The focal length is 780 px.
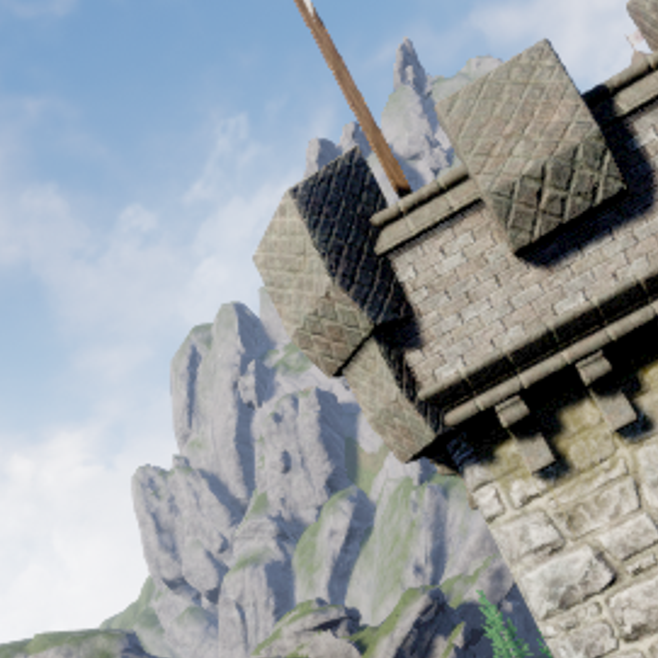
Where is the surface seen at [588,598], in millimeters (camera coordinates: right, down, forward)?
(2857, 2941, 7880)

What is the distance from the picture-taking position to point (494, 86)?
8327 mm

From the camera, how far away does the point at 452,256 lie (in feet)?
28.4

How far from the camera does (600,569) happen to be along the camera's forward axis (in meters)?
7.89

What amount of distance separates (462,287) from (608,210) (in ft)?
5.82

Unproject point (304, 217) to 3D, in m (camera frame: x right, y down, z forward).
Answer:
(-0.17, -1.18, 8.78)

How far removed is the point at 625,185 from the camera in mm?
7864

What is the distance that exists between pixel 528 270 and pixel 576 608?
3737 mm

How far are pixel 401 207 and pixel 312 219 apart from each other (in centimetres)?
104

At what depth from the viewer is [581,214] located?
26.2 feet

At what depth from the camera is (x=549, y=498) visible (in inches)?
324

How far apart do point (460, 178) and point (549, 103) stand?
4.24 feet

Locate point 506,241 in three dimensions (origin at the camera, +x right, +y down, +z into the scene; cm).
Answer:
(194, -92, 821)

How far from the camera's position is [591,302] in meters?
7.97

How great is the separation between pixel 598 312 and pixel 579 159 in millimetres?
1587

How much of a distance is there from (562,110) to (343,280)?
2.88m

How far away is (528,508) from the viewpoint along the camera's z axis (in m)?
8.29

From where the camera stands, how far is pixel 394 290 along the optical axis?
28.7 ft
